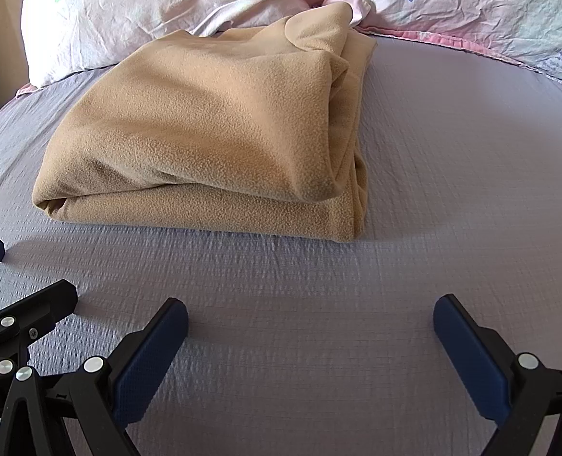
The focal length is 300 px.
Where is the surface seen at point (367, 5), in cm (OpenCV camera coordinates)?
(9.6, -26.8, 27.4)

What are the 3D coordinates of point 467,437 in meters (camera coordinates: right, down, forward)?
(0.070, 0.084, 0.078)

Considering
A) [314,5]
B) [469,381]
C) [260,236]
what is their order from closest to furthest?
[469,381] → [260,236] → [314,5]

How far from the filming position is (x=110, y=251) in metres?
0.146

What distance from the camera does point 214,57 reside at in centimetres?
15.4

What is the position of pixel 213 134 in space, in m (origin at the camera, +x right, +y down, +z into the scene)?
(-0.029, -0.039, 0.121)

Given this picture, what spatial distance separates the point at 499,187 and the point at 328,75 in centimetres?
13.0

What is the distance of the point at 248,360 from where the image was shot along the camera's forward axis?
11.0cm

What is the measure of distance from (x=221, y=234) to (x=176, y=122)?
2.31 inches

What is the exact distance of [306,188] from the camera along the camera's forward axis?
0.098 m

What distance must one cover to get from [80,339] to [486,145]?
0.916ft

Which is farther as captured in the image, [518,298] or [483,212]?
[483,212]

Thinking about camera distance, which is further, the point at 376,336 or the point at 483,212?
the point at 483,212

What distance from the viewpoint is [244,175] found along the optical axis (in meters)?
0.107

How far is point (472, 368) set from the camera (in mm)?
72

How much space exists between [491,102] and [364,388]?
0.867ft

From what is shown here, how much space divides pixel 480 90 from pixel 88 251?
0.346 meters

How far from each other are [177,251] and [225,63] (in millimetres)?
102

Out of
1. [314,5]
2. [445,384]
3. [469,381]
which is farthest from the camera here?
[314,5]

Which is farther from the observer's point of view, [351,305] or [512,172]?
[512,172]

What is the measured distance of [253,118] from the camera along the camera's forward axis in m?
0.119

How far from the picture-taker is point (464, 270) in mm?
121

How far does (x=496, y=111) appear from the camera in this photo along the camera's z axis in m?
0.199
